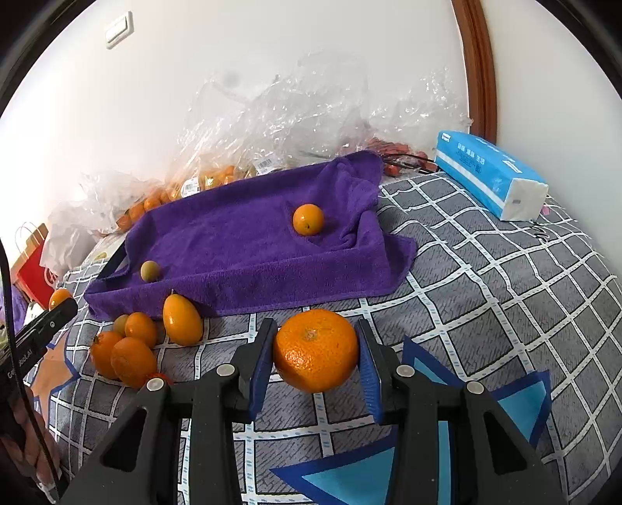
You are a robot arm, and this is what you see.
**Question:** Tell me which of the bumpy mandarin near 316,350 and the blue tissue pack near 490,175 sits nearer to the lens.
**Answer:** The bumpy mandarin.

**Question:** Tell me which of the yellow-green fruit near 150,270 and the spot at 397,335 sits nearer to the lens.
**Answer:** The spot at 397,335.

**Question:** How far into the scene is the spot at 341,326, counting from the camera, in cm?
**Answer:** 10.1 cm.

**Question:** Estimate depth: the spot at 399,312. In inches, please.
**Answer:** 6.1 in.

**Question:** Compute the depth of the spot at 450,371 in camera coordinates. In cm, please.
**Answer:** 11.5 cm.

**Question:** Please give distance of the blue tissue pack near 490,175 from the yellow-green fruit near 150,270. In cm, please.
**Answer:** 39.0 cm.

